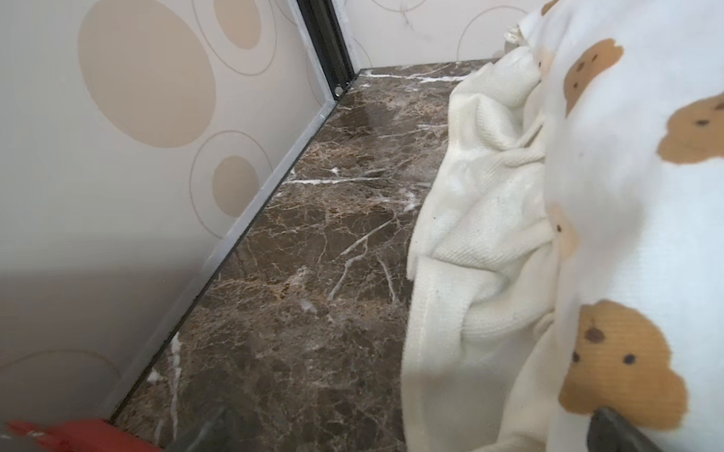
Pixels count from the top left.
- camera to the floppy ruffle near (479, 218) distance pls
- 19.2 cm
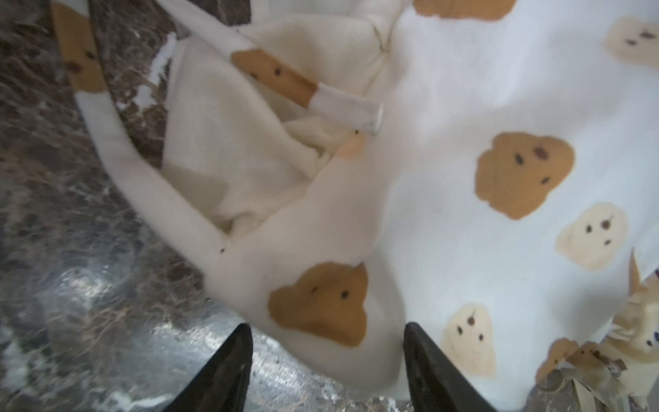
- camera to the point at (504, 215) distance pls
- 9.4 cm
